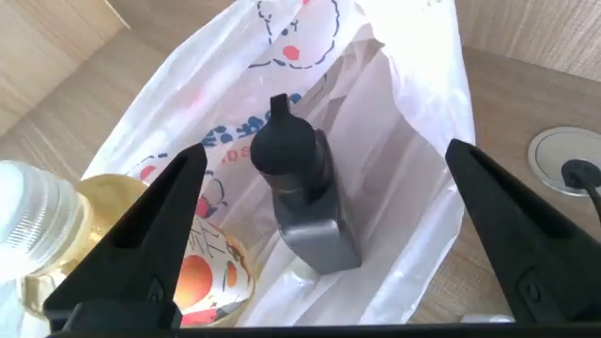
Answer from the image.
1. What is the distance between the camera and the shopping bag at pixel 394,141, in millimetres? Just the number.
239
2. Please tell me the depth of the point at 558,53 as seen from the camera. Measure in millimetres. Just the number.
243
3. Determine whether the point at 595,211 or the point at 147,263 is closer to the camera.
point at 147,263
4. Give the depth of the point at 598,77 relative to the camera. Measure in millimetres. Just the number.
238
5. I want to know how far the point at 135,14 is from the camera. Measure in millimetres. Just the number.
460
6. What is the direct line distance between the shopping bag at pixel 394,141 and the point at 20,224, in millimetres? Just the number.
221
